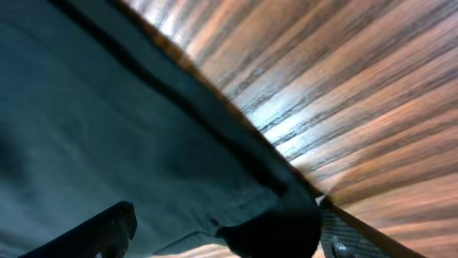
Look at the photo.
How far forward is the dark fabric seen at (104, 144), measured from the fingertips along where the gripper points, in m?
0.017
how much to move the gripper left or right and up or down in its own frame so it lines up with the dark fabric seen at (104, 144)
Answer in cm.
5.4 left, 2.2 up
